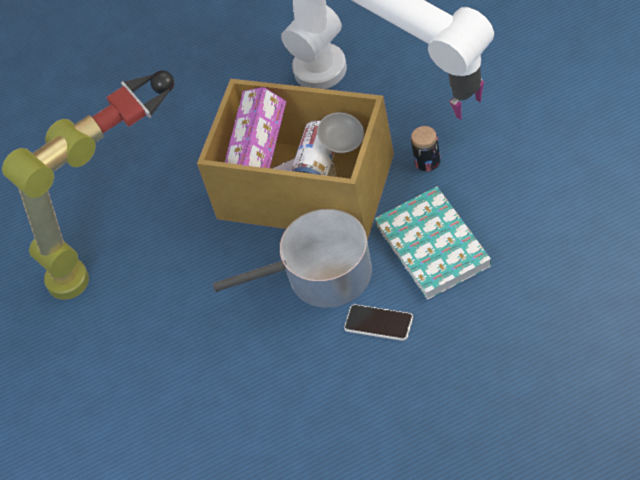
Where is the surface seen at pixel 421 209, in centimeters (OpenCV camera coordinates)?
(23.8, -7.2, 353.0)

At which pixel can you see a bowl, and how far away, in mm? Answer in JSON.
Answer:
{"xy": [340, 132], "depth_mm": 3533}

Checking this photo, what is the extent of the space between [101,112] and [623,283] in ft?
4.05

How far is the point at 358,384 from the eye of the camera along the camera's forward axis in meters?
3.32

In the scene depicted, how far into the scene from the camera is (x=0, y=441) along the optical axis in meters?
3.38

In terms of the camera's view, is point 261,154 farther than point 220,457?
Yes

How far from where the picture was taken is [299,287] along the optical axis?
3418 mm

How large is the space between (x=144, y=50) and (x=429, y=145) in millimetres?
905

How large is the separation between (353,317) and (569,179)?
2.034ft

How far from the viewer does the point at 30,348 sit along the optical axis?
3.51 metres

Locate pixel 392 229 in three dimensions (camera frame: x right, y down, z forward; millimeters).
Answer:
(169, -25, 3509)

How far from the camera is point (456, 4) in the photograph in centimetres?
392.9

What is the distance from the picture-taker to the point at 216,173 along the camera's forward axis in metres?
3.48

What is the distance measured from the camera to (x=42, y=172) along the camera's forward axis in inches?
128.37

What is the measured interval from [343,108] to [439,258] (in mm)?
431

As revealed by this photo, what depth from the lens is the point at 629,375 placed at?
3.23m

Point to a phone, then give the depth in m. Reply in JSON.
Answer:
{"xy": [378, 322], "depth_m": 3.394}

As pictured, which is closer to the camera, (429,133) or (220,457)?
(220,457)
